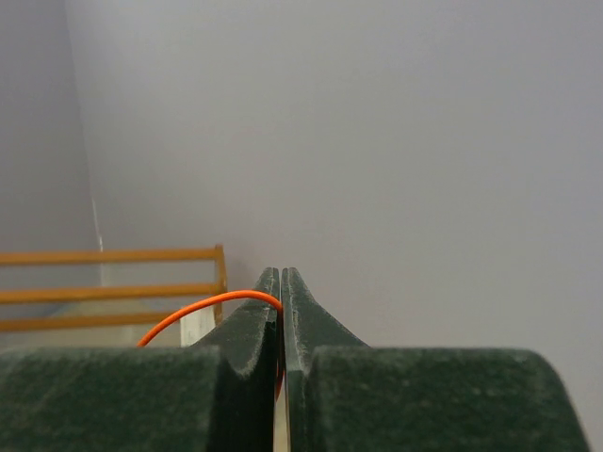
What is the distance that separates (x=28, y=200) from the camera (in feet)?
2.538

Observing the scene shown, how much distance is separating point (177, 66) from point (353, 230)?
0.362 meters

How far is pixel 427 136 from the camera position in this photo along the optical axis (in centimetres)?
46.1

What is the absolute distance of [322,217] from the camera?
580 millimetres

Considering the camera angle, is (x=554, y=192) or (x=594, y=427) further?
(x=594, y=427)

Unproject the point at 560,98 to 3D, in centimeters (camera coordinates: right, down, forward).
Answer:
(23.9, -11.8, 38.7)

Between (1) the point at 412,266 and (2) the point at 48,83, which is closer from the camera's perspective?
(1) the point at 412,266

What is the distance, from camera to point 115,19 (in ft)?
2.126

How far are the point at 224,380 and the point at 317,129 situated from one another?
0.510 metres

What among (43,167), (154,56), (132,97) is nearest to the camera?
(154,56)

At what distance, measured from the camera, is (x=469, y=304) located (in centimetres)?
51.9

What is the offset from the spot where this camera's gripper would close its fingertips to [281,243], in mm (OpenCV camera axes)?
(-25, 10, 494)

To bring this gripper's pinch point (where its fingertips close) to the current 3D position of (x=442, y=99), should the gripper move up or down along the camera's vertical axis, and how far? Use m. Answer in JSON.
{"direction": "up", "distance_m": 0.151}

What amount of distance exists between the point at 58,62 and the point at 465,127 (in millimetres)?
709

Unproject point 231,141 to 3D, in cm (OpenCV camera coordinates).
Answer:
(-10.6, -12.7, 61.4)

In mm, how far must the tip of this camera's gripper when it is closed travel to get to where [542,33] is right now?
369

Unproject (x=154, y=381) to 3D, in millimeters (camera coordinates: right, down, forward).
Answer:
(-12, 13, 32)

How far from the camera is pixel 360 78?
0.474 meters

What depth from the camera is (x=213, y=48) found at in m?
0.567

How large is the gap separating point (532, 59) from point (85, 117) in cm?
76.2

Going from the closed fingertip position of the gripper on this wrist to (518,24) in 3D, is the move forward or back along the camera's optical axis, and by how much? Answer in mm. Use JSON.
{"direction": "forward", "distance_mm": 231}

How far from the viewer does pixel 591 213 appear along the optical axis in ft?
1.351

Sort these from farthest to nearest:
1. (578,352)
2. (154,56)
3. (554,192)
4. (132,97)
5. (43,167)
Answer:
1. (43,167)
2. (132,97)
3. (154,56)
4. (578,352)
5. (554,192)

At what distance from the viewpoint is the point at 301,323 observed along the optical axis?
9.1cm

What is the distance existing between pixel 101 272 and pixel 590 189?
2.388ft

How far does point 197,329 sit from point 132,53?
0.460m

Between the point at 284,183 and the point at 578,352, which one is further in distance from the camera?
the point at 284,183
